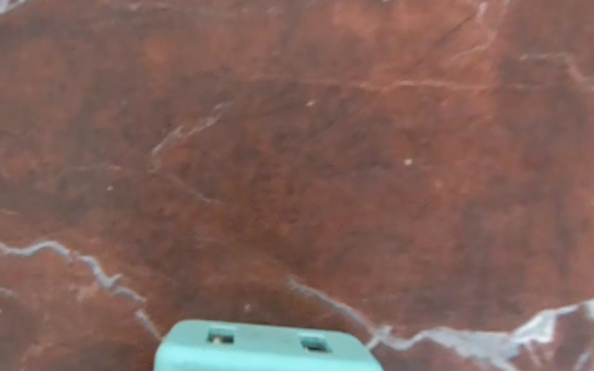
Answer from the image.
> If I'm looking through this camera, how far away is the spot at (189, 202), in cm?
I'd say 10.5 cm.
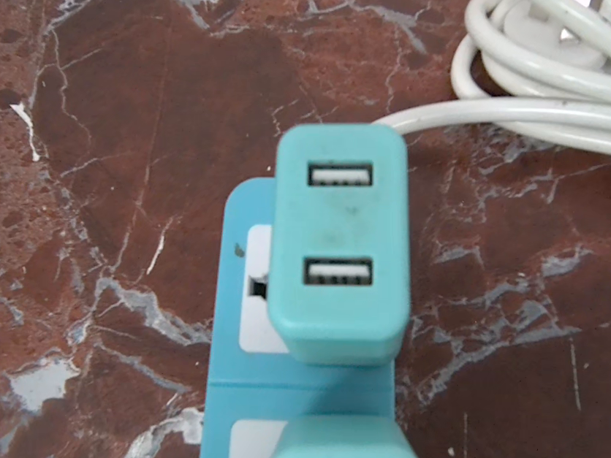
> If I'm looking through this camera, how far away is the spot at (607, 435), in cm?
I'd say 14.3 cm.
